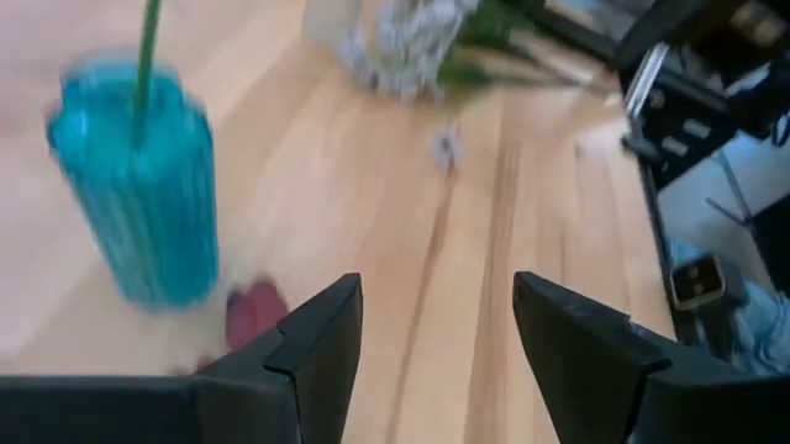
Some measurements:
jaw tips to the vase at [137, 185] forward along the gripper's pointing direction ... 42 mm.
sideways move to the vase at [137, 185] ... Left by 104 mm.
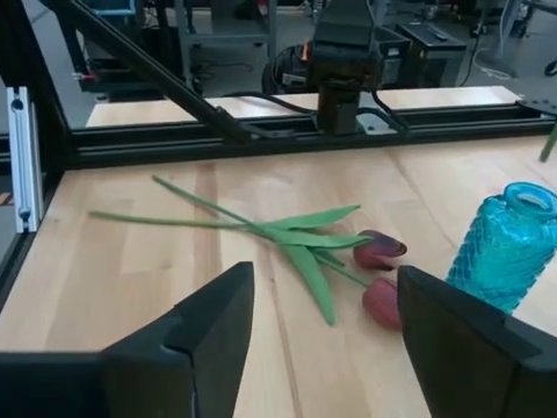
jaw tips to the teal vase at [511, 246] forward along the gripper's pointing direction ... 121 mm.
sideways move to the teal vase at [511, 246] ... Right by 131 mm.
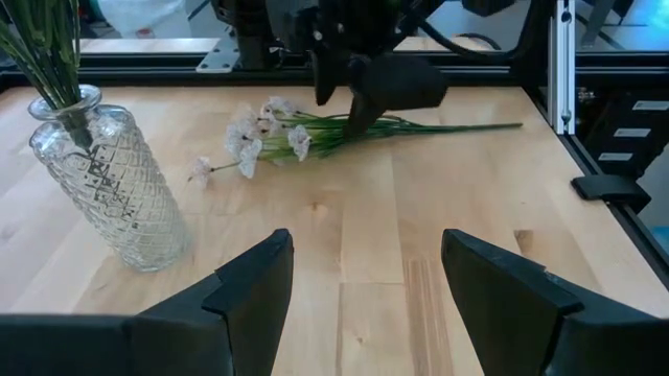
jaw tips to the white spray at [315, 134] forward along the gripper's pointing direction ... 248 mm.
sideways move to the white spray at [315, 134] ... Left by 33 mm.
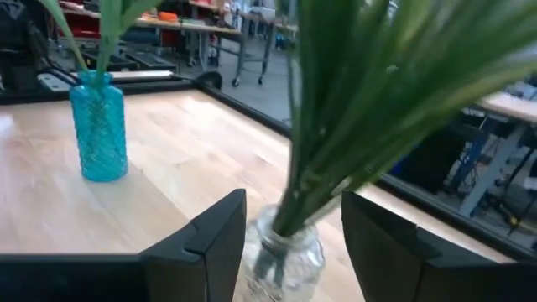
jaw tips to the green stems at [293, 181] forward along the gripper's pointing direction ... 23 mm.
